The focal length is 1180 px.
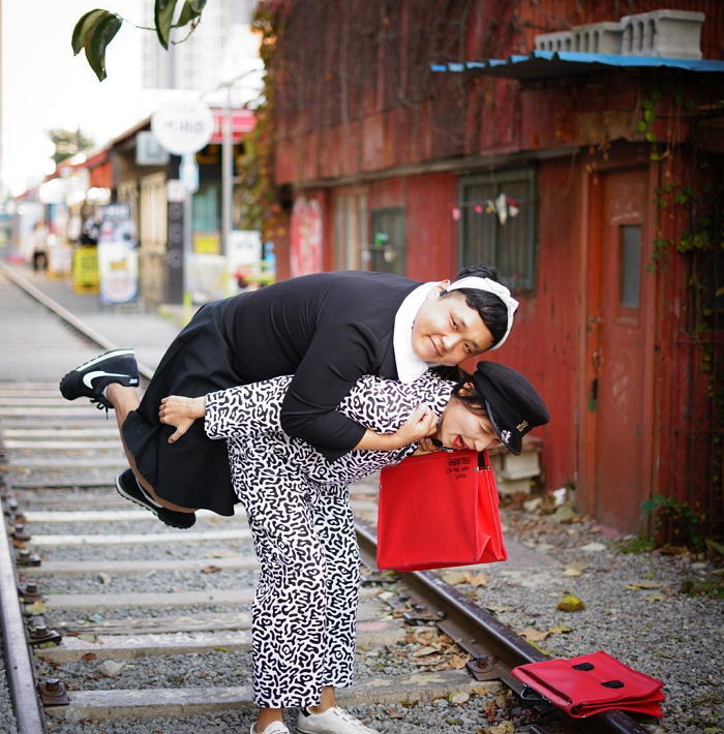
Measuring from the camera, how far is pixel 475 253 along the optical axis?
9.86 meters

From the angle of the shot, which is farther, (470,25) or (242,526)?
(470,25)

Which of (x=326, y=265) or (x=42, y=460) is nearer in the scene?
(x=42, y=460)

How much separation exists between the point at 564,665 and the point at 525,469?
4069 millimetres

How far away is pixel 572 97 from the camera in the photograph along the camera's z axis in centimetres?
782

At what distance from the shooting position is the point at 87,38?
4.02 m

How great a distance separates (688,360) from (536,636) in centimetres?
246

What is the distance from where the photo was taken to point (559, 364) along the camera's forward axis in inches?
335

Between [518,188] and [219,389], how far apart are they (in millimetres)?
5580

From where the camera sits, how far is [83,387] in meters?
4.38

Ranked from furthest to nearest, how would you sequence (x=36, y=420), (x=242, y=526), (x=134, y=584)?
(x=36, y=420), (x=242, y=526), (x=134, y=584)

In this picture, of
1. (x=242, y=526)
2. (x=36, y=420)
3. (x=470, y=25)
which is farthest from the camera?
(x=36, y=420)

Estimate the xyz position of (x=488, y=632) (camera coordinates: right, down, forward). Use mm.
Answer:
(547, 1146, 5090)

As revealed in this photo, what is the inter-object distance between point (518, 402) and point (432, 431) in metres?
0.29

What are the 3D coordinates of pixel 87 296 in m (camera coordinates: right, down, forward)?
(-7.28, -1.88, 31.22)

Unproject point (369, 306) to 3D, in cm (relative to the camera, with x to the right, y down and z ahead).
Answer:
(2, -18, 360)

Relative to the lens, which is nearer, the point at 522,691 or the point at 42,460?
the point at 522,691

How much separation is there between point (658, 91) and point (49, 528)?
4.63 metres

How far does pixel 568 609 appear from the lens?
19.6 ft

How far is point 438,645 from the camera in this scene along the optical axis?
5230 mm

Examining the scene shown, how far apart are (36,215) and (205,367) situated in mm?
63363

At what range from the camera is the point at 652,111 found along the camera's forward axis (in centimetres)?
693

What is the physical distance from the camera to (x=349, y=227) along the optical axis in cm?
1375
